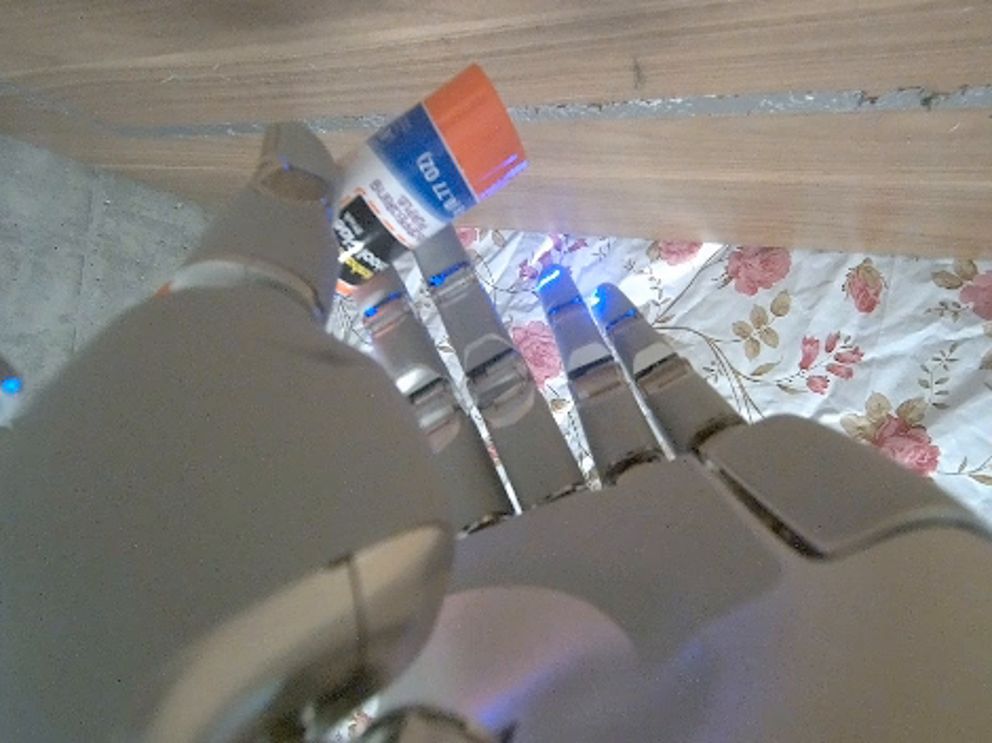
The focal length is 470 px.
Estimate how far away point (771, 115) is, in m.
0.261
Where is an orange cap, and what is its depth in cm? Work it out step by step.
Position in the image: (467, 110)
Edges: (450, 147), (507, 115)
Span in the image = √((507 − 450)² + (147 − 115)²) = 65 px
True span ≈ 1.6 cm
Depth = focal length × true span ÷ span in the image = 470 × 1.6 ÷ 65 = 11.6 cm
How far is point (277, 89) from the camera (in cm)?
33.1
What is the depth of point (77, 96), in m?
0.403
